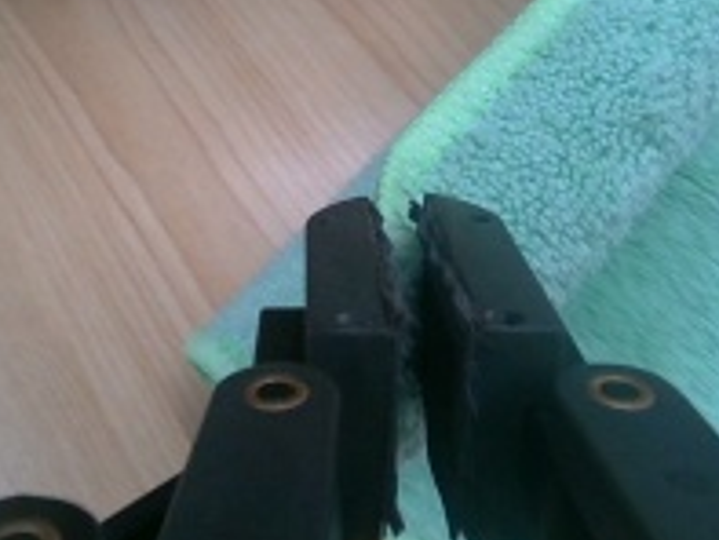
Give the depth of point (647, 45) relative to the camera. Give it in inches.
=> 5.6 inches
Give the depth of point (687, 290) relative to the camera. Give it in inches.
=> 6.6 inches
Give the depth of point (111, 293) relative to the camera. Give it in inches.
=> 6.7 inches
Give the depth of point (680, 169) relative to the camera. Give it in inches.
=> 7.1 inches
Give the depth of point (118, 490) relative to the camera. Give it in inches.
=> 6.0 inches
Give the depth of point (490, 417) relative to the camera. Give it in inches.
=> 3.0 inches
